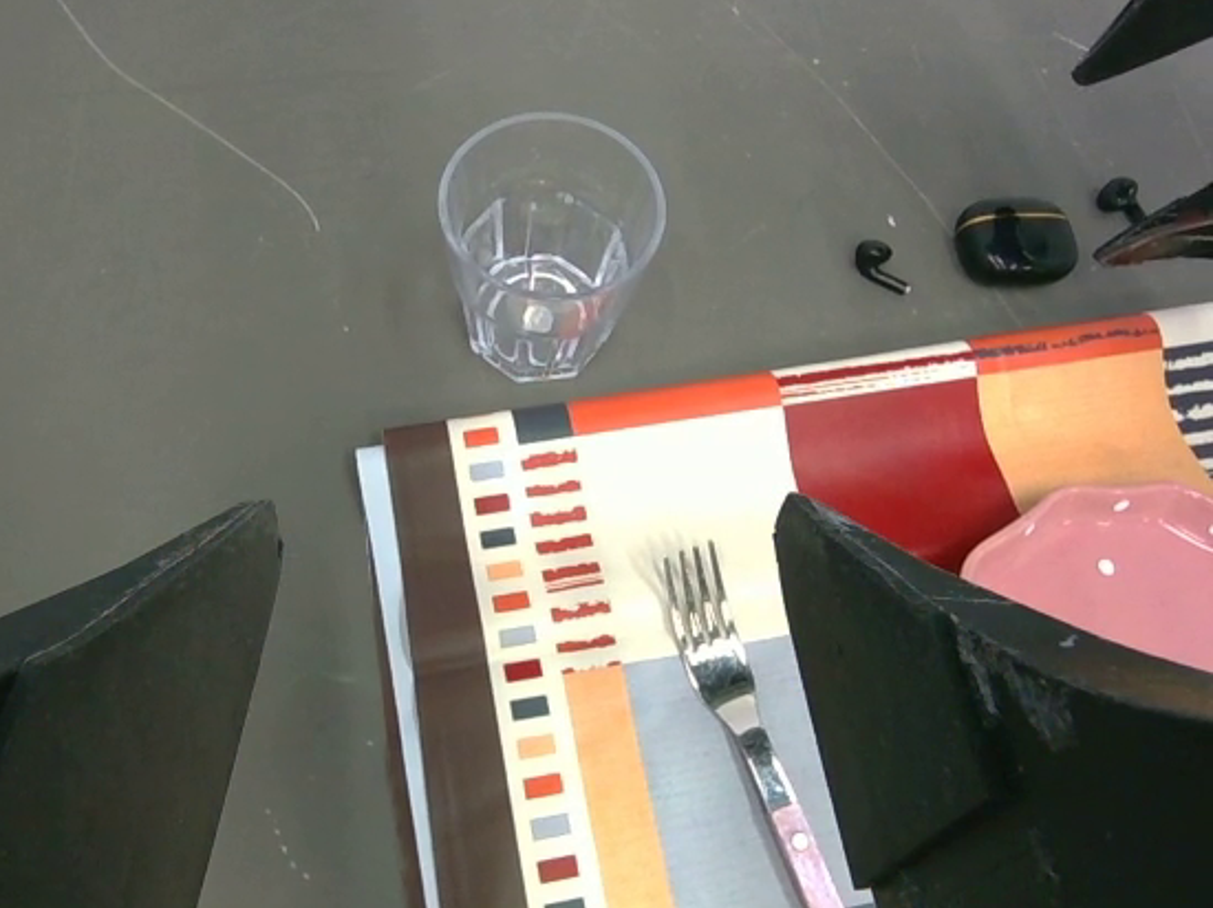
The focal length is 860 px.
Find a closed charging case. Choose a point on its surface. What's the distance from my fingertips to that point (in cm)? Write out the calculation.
Where the fingertips would meet: at (524, 522), depth ≈ 14.9 cm
Closed charging case: at (1013, 241), depth ≈ 40.2 cm
Ahead = object depth - fingertip depth = 40.2 - 14.9 = 25.3 cm
Right of the fingertips ≈ 23.2 cm
Down from the fingertips ≈ -9.9 cm
Distance = √(ahead² + right² + down²) = √(25.3² + 23.2² + (-9.9)²) = 35.7 cm
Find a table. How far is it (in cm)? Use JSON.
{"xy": [135, 322], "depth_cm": 38.8}
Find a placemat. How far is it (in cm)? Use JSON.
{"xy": [861, 435], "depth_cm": 37.2}
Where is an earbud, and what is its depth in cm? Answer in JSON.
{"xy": [876, 267], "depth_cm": 41.2}
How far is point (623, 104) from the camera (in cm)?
45.1
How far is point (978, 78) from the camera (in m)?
0.471
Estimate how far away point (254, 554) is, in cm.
13.8
